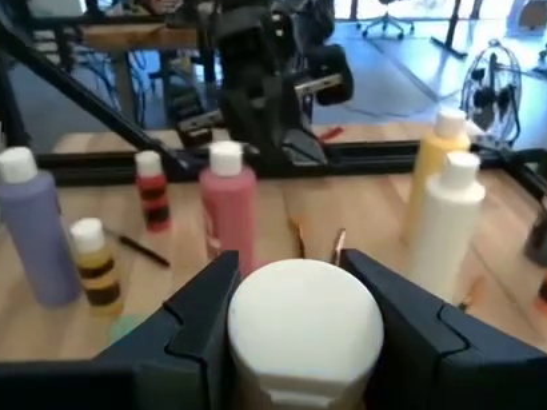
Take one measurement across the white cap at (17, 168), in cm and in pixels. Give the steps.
Physical size: about 3.1 cm
Edge pixels: (12, 147), (21, 182)
Apparent size = sqrt((21 - 12)^2 + (182 - 147)^2) = 36 px
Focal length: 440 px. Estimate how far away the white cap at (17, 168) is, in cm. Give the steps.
Depth = focal length * physical size / apparent size = 440 * 3.1 / 36 = 37.9 cm
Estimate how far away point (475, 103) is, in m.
2.338
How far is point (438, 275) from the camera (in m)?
0.407
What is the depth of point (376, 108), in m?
2.972
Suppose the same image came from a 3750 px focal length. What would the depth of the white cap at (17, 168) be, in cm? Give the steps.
Depth = focal length * physical size / apparent size = 3750 * 3.1 / 36 = 322.9 cm
